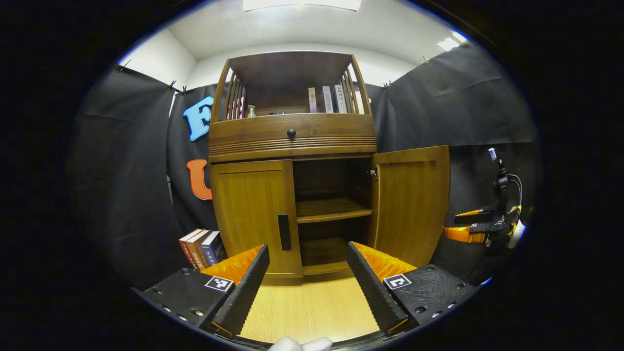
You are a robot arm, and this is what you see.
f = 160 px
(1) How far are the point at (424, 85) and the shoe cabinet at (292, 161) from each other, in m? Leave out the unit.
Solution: 1.089
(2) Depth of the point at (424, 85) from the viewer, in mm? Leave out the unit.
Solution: 661
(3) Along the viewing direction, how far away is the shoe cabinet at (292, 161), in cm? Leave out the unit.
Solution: 44.3
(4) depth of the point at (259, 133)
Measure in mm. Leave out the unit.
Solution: 425
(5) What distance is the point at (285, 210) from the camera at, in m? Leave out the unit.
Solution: 0.445
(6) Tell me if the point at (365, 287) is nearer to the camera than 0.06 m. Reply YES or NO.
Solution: NO.
